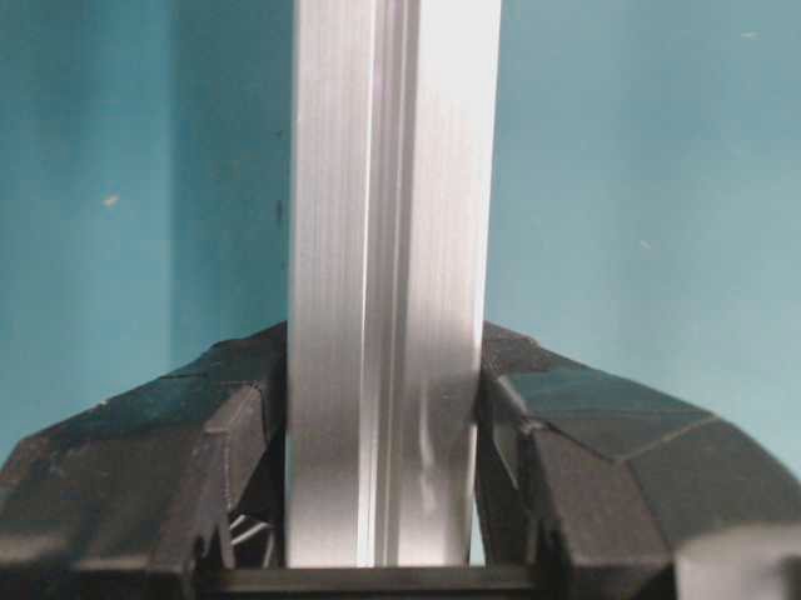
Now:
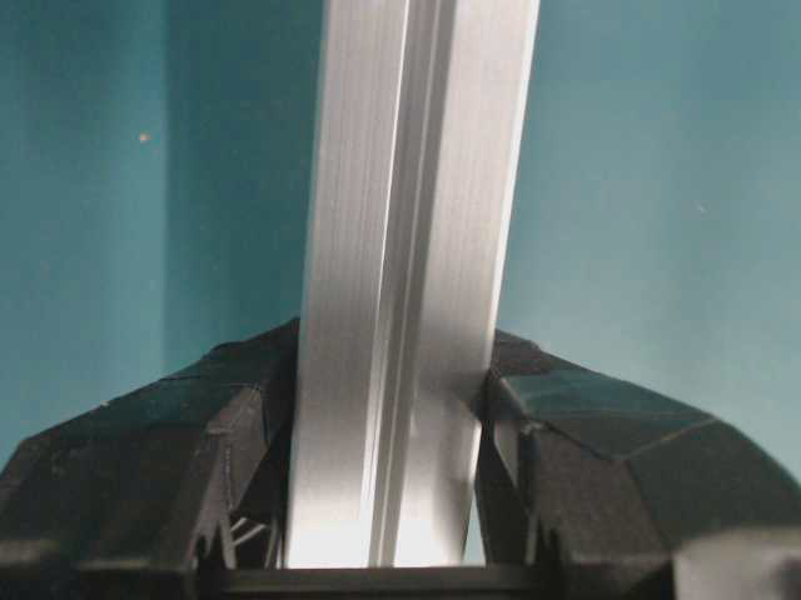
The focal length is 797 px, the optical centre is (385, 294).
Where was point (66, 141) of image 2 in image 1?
[31, 163]
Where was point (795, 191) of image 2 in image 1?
[725, 174]
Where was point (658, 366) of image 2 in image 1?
[608, 351]
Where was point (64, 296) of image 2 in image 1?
[35, 311]
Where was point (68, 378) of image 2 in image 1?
[42, 389]
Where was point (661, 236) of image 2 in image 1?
[600, 224]
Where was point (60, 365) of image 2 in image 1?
[34, 378]
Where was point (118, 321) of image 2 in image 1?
[87, 333]
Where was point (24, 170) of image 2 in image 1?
out of view
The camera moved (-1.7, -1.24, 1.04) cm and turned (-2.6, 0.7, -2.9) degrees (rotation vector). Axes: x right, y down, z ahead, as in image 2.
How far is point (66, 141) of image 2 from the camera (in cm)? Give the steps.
Match in image 1: (31, 163)
Lens distortion: small
With the camera's turn undone = (31, 163) rotated by (2.6, -0.7, 2.9) degrees = (24, 106)
Disparity in x = 24 - 66 = -42 px
Pixels from centre = 24 - 385 = -361 px
Depth = (focal length × move right - pixels from centre × move ahead) / disparity = (797 × (-1.7) - (-361) × 1.04) / (-42) = (-1354.9 - (-375.44)) / (-42) = -979.46 / (-42) = 23.3 cm
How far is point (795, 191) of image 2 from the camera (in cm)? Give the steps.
Match in image 1: (725, 174)
Lens distortion: small
With the camera's turn undone = (725, 174) rotated by (2.6, -0.7, 2.9) degrees = (723, 155)
Disparity in x = 723 - 795 = -72 px
Pixels from centre = 723 - 385 = 338 px
Depth = (focal length × move right - pixels from centre × move ahead) / disparity = (797 × (-1.7) - 338 × 1.04) / (-72) = (-1354.9 - 351.52) / (-72) = -1706.42 / (-72) = 23.7 cm
